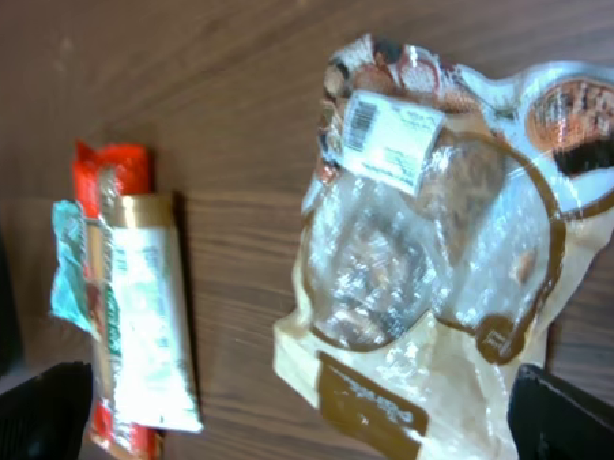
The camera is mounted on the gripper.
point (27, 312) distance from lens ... 615 mm.
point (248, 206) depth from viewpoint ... 316 mm.
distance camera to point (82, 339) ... 516 mm.
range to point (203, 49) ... 325 mm.
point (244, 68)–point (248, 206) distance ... 95 mm.
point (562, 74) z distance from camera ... 174 mm.
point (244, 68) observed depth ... 302 mm.
